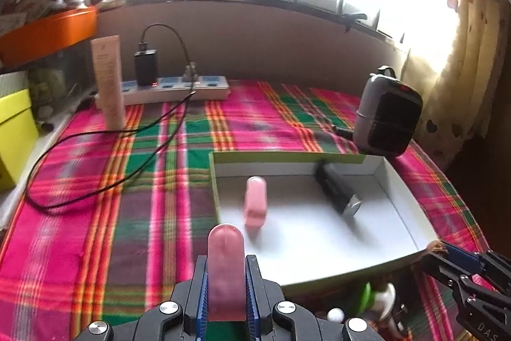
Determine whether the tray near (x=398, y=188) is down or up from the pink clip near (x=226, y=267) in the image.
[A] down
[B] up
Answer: B
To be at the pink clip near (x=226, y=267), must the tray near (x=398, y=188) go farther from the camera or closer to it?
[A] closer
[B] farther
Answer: A
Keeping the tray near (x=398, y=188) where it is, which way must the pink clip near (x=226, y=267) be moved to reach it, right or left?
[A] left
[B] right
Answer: B
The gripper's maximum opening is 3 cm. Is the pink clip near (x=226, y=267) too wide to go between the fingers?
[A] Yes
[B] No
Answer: B
